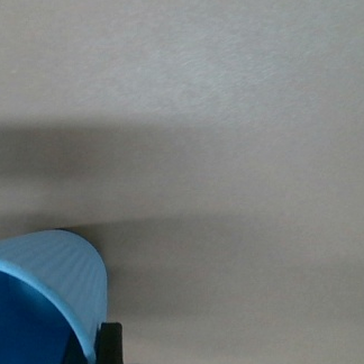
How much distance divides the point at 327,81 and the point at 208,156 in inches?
2.84

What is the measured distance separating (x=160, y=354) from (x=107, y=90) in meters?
0.155

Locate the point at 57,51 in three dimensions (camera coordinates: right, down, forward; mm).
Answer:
(-64, -67, 216)

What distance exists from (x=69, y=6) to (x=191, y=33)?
0.063 m

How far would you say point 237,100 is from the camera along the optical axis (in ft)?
0.763

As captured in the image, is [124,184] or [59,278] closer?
[59,278]

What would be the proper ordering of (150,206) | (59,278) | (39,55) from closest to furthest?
(59,278)
(39,55)
(150,206)

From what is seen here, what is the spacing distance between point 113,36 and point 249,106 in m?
0.079

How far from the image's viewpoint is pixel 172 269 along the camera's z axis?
0.807 ft

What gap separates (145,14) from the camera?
8.61 inches

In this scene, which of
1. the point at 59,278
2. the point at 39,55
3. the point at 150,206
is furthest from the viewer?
the point at 150,206

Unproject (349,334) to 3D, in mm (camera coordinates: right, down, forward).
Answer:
(97, 89, 266)

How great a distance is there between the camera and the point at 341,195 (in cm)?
24.9

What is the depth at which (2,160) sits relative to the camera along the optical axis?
8.79 inches

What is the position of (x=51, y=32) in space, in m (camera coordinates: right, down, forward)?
(-0.066, -0.076, 0.214)

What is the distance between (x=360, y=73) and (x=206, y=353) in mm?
176

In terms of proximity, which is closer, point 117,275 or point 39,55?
point 39,55

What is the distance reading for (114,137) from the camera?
0.228 m

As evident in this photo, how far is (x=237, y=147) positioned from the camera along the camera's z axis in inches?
9.34

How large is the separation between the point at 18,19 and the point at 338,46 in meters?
0.164

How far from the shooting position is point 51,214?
23.2 centimetres

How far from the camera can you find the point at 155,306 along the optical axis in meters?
0.249

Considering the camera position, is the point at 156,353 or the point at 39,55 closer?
the point at 39,55
